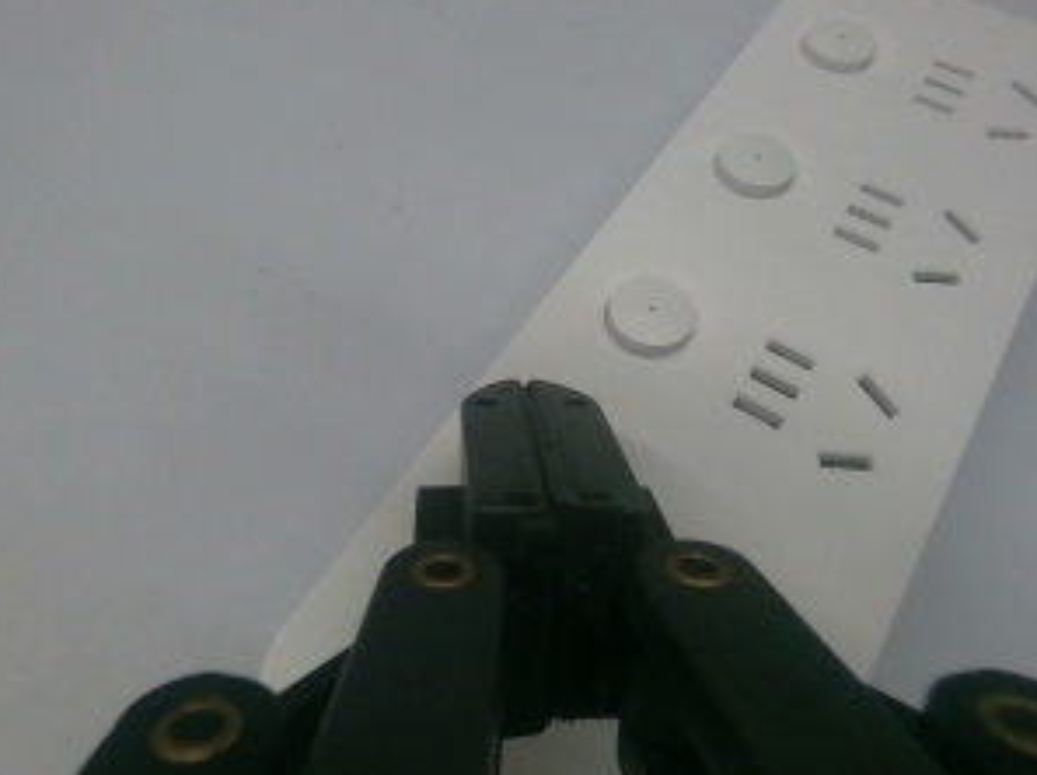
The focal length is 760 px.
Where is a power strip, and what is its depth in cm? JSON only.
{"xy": [776, 315], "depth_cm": 13.0}
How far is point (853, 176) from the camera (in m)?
0.15
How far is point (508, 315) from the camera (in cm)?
16.6
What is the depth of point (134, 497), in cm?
14.4
